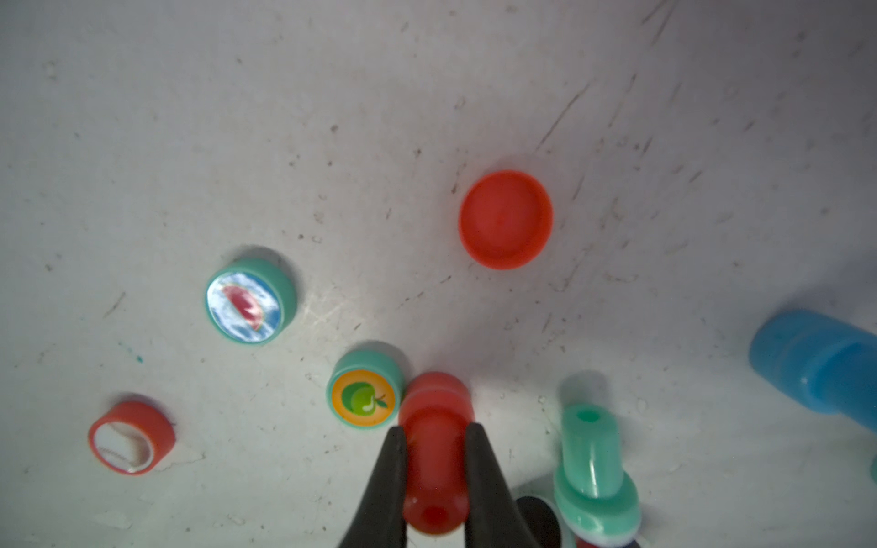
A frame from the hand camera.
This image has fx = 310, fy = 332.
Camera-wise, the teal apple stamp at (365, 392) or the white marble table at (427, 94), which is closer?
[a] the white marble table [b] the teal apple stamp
[a] the white marble table
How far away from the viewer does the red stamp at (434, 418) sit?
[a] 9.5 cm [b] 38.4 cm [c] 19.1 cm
[a] 9.5 cm
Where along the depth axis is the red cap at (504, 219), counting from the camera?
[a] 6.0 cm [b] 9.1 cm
[b] 9.1 cm
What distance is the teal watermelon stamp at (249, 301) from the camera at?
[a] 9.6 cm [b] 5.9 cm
[a] 9.6 cm
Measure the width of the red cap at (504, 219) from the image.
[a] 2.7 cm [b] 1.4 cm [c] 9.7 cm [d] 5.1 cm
[a] 2.7 cm
